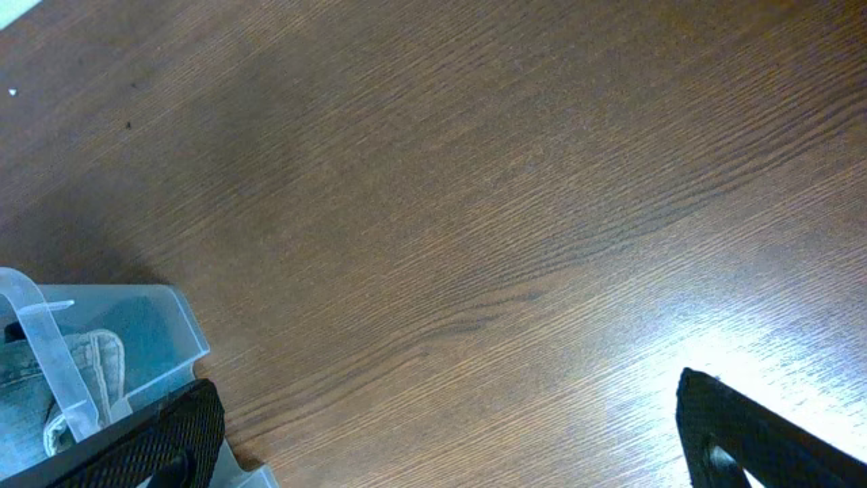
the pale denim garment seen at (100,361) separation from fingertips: 28 cm.
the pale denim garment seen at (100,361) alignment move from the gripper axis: Left 21 cm; down 11 cm.
